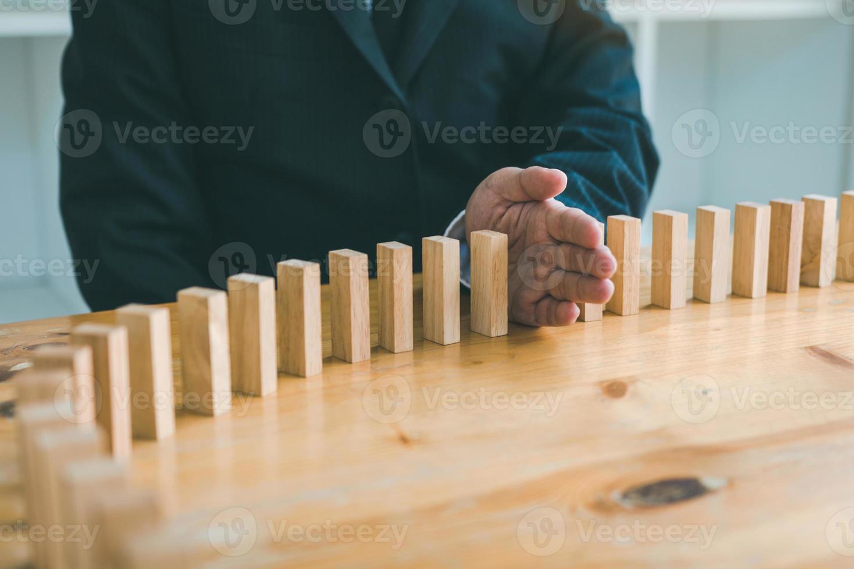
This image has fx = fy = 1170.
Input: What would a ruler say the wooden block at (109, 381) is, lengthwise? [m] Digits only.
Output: 0.074
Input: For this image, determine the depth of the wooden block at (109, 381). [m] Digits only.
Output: 0.641
